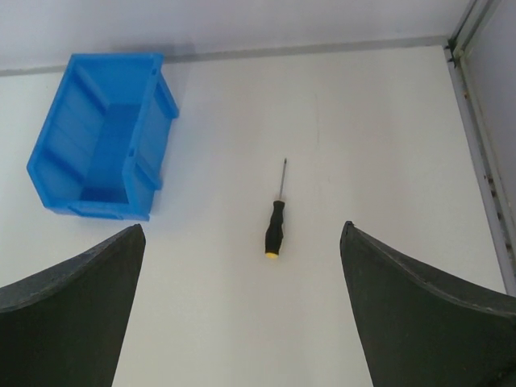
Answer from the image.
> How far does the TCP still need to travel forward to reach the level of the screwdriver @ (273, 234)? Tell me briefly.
0.177 meters forward.
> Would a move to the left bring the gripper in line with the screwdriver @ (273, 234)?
Nope
